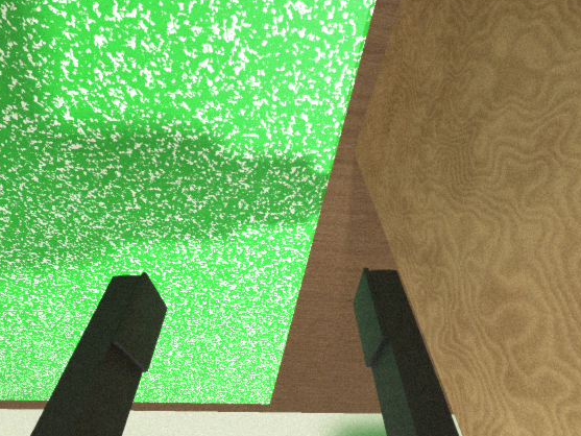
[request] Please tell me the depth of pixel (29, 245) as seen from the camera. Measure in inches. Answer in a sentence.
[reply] The estimated depth of pixel (29, 245) from the camera is 6.3 in.
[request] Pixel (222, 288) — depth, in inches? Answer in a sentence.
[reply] Pixel (222, 288) appears at a camera distance of 7.7 in.
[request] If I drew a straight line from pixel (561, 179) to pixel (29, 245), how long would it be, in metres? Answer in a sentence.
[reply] distance from pixel (561, 179) to pixel (29, 245) is roughly 0.475 m
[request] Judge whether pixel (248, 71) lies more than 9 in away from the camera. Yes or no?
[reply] No.
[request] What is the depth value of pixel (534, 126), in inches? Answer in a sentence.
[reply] Along the camera's viewing axis, pixel (534, 126) is 13.4 in out.
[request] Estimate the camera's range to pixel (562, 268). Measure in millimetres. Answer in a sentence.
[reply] The depth of pixel (562, 268) is 299 mm.
